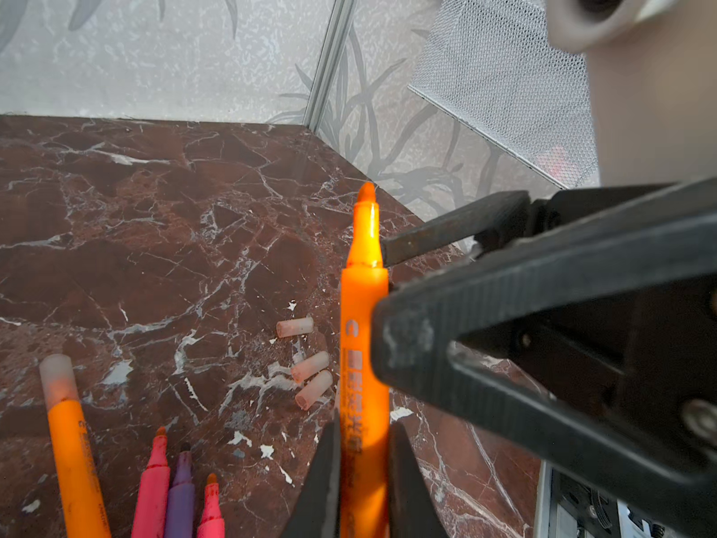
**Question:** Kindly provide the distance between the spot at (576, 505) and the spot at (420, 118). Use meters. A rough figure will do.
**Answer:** Approximately 0.66 meters.

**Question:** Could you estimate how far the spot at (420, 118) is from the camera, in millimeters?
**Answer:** That's 672 millimeters.

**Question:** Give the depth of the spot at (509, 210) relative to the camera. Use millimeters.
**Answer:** Approximately 119 millimeters.

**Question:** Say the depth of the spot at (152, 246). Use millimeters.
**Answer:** I'd say 326 millimeters.

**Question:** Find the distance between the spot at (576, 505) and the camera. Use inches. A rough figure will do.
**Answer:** That's 12 inches.

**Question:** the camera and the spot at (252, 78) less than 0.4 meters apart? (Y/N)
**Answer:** N.

